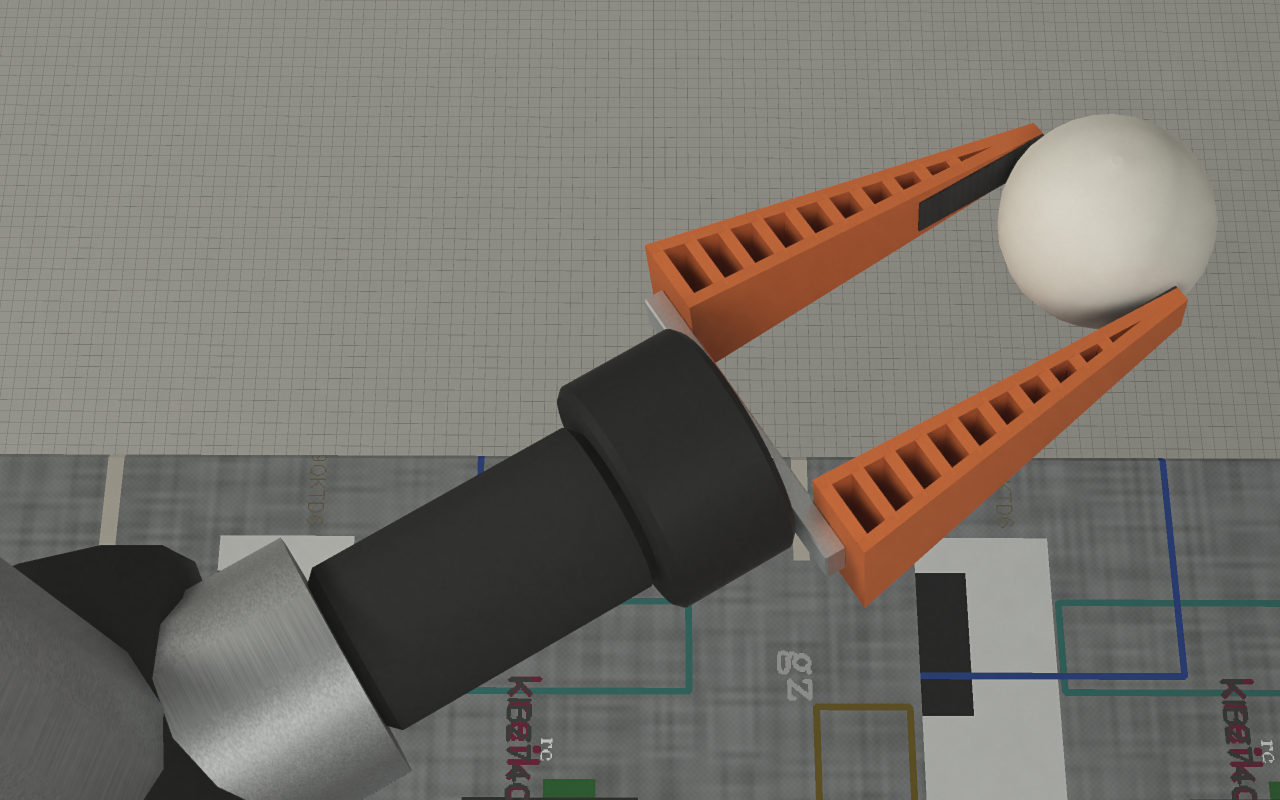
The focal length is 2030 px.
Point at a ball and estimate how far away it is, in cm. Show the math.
Pixel: (1106, 218)
Opposite edges: (1003, 256), (1207, 177)
Apparent size = √((1207 - 1003)² + (256 - 177)²) = 219 px
Real size ≈ 5.5 cm
Depth = focal length × real size / apparent size = 2030 × 5.5 / 219 = 51.0 cm
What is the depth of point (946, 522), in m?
0.508
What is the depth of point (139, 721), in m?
0.449
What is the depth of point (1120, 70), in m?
1.585
